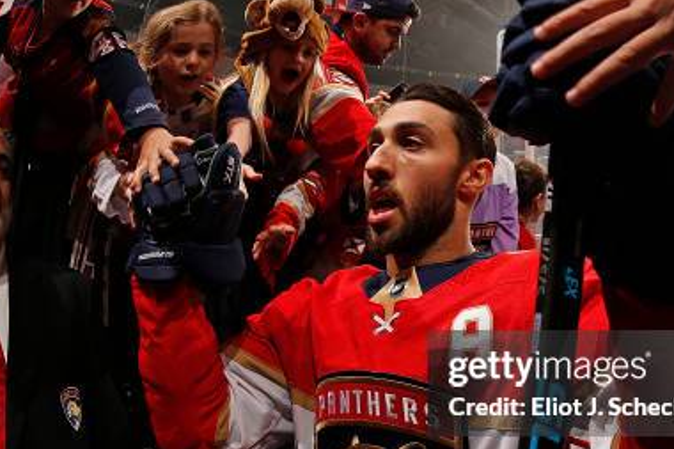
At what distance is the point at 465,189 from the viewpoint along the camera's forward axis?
1.70 meters

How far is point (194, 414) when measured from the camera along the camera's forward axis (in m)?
1.57

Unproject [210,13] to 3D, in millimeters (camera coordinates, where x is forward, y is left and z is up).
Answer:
(2435, 386, 641)

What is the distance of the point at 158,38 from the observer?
2408 mm

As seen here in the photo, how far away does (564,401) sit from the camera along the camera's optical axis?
1036mm

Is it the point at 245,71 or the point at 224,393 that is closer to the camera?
the point at 224,393

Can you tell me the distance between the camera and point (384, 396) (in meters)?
1.46

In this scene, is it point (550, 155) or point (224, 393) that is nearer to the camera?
point (550, 155)

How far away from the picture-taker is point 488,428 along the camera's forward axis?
4.52ft

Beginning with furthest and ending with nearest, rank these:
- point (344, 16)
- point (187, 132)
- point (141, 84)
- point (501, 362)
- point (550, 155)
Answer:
point (344, 16), point (187, 132), point (141, 84), point (501, 362), point (550, 155)

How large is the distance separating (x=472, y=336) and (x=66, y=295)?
3.18 ft

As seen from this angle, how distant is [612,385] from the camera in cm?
111

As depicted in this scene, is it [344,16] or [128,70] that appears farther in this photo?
[344,16]

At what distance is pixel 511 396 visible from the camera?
138cm

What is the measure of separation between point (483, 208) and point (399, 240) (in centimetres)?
115

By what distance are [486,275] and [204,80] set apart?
1261mm

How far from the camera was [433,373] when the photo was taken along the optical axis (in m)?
1.44

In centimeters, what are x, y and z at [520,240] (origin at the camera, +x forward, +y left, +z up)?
(315, -73, -6)

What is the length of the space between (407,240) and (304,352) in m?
0.32

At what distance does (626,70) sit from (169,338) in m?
1.07

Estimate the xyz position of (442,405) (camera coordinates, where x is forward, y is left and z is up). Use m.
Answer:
(1.41, -0.19, -0.33)

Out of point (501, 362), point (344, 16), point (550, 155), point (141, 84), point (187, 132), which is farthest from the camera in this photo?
point (344, 16)

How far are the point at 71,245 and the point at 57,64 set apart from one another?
0.52 m
